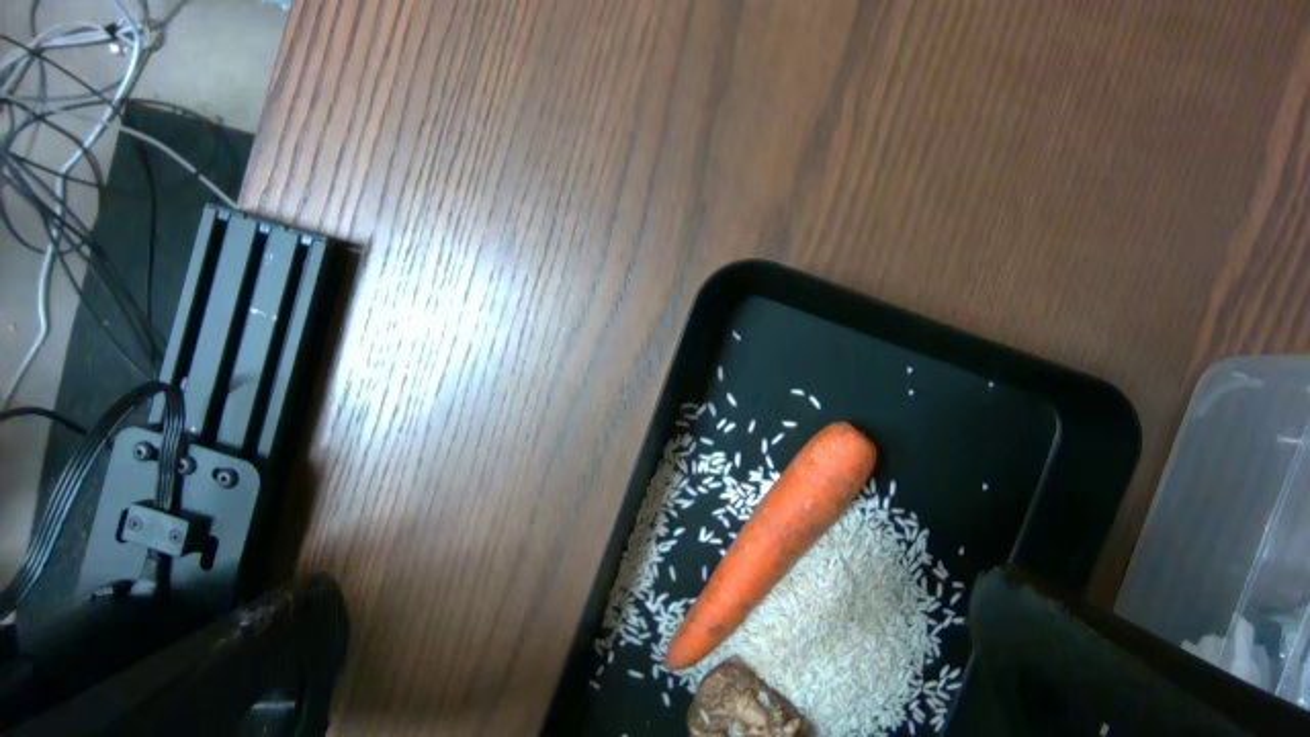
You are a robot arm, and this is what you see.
### Would the horizontal pixel coordinate of the centre be larger than that of the black tray at <1008, 432>?
A. no
B. yes
A

### If the image were mistakenly rotated a full 360 degrees, which side of centre would the black tray at <1008, 432> land on, left or right?
A. right
B. left
A

